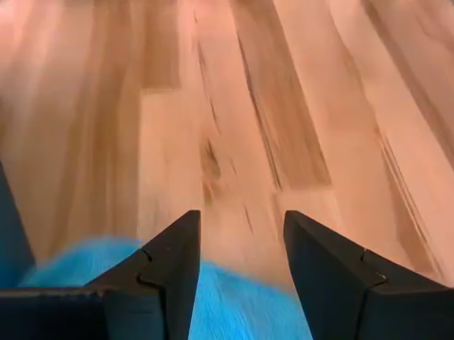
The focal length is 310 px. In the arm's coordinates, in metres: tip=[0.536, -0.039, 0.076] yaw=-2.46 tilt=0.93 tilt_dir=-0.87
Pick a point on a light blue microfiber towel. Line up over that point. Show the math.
Light blue microfiber towel: at (243, 310)
Spot straight below the gripper: (242, 280)
Gap right in the image ≈ 0.000 m
Gap up in the image ≈ -0.016 m
Image right, in the arm's axes = (cos(yaw), sin(yaw)) = (cos(-2.46), sin(-2.46)) = (-0.777, -0.630)
Image up, in the arm's axes = (-sin(yaw), cos(yaw)) = (0.630, -0.777)
Move = gap right × image right + gap up × image up = 0.000 × (-0.777, -0.630) + (-0.016) × (0.630, -0.777) = (-0.010, 0.012) m
Goal = tip + move = (0.536, -0.039) + (-0.010, 0.012) = (0.526, -0.027) m
Distance to move = √((-0.010)² + 0.012²) = 0.016 m
Lined up already (within 0.02 m)? 0.016 < 0.02, so yes
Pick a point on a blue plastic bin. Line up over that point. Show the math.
Blue plastic bin: at (4, 260)
Spot straight below the gripper: (242, 280)
Gap right in the image ≈ -0.135 m
Gap up in the image ≈ 0.008 m
Image right, in the arm's axes = (cos(yaw), sin(yaw)) = (cos(-2.46), sin(-2.46)) = (-0.777, -0.630)
Image up, in the arm's axes = (-sin(yaw), cos(yaw)) = (0.630, -0.777)
Move = gap right × image right + gap up × image up = -0.135 × (-0.777, -0.630) + 0.008 × (0.630, -0.777) = (0.110, 0.079) m
Goal = tip + move = (0.536, -0.039) + (0.110, 0.079) = (0.646, 0.040) m
Distance to move = √(0.110² + 0.079²) = 0.135 m
Lined up already (within 0.02 m)? 0.135 ≥ 0.02, so no
